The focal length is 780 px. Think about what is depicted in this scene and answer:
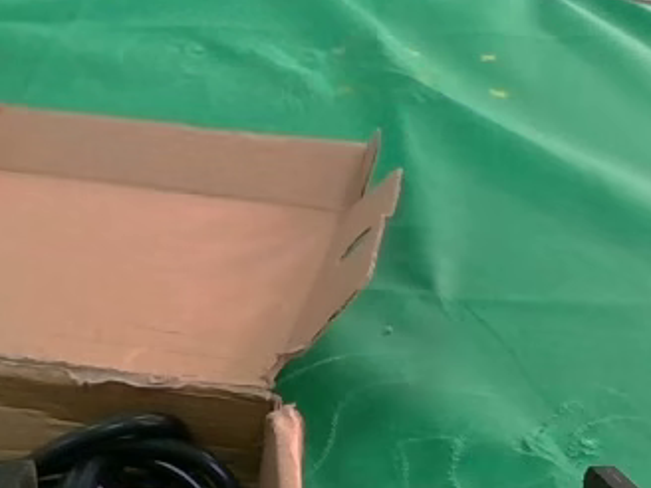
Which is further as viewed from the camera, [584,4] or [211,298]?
[584,4]

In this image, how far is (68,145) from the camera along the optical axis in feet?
1.48

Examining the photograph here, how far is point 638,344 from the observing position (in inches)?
13.98

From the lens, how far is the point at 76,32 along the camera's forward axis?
60.6cm

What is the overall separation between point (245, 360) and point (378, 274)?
0.360 ft

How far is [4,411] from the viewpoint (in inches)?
11.20

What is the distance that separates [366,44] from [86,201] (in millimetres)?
273

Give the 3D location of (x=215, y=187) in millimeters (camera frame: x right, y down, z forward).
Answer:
(-61, -32, 427)

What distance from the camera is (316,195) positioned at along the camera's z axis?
1.380ft

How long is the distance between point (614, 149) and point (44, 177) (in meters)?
0.34

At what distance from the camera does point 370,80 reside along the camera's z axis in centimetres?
54.7

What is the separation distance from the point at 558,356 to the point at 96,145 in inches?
10.91

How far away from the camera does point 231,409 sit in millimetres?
275

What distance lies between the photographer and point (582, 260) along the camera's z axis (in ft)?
1.31

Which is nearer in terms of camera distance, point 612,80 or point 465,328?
point 465,328

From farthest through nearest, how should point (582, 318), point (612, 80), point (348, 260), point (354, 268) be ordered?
point (612, 80) > point (582, 318) > point (348, 260) > point (354, 268)

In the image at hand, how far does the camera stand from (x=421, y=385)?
33.3 centimetres

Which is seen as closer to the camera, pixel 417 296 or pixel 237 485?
pixel 237 485

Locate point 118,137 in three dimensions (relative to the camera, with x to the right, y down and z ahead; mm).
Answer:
(-122, -62, 449)

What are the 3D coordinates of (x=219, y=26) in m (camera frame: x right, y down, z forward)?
(-0.087, -0.178, 0.620)

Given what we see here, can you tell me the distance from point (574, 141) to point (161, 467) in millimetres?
339

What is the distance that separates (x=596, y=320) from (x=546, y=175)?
120 millimetres

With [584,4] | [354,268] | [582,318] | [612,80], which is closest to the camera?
[354,268]
